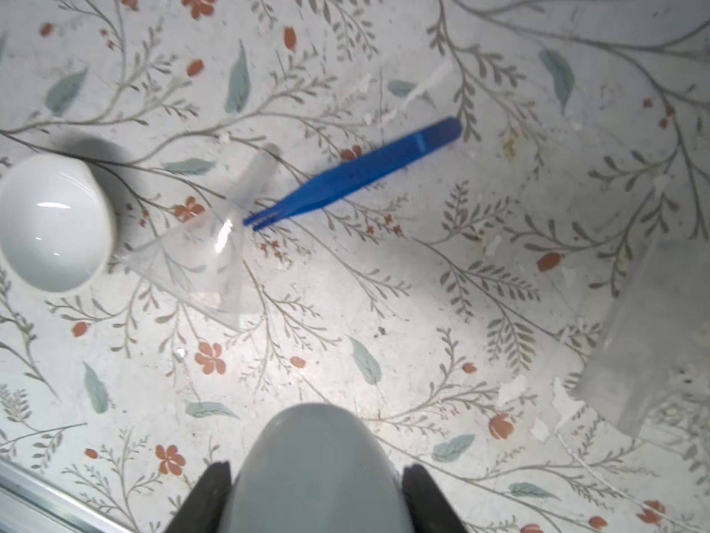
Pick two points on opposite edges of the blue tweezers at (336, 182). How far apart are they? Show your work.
Physical span ≈ 10.9 cm
Edges: (250, 226), (459, 121)
Span in the image = √((459 − 250)² + (226 − 121)²) = 234 px
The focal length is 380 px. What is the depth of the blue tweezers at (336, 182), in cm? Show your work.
Depth = focal length × physical span ÷ span in the image = 380 × 10.9 ÷ 234 = 17.7 cm
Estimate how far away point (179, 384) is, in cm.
21.2
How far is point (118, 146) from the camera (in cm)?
20.0
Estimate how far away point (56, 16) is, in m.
0.195
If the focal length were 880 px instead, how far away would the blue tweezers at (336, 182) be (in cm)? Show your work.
Depth = focal length × physical span ÷ span in the image = 880 × 10.9 ÷ 234 = 41.0 cm
